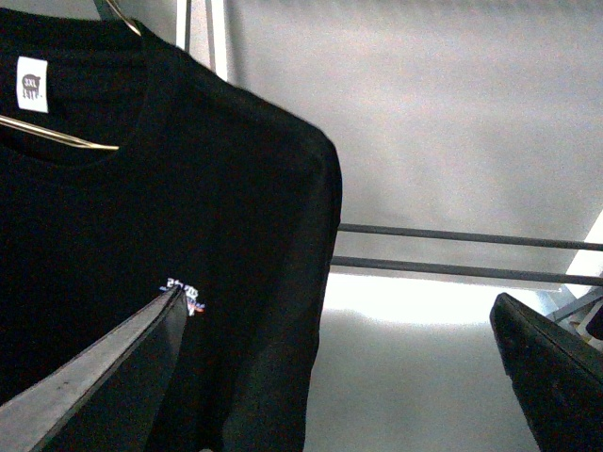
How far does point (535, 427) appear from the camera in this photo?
3.29 inches

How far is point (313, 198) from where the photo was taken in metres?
0.26

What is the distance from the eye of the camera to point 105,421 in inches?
2.66

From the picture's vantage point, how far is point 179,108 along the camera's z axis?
9.32 inches

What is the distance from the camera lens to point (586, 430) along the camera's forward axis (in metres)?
0.07

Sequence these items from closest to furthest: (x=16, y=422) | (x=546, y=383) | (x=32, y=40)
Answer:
(x=16, y=422), (x=546, y=383), (x=32, y=40)

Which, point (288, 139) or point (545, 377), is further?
point (288, 139)

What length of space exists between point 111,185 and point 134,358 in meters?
0.21

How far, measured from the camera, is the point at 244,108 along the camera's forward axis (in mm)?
240

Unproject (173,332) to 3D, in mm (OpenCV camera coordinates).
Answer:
(-31, 25, 91)

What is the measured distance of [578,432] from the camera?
73mm

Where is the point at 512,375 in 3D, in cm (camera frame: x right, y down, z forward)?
(5.2, 3.5, 9.2)

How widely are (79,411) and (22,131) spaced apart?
26.0cm

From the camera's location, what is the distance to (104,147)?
24.6 centimetres

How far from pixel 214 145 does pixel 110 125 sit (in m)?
0.07

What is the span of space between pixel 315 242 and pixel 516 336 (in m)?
0.17

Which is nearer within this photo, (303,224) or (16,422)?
(16,422)

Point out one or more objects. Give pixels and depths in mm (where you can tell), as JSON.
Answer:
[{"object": "black T-shirt", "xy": [188, 188], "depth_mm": 254}, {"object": "small shiny wire hanger", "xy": [65, 137]}]
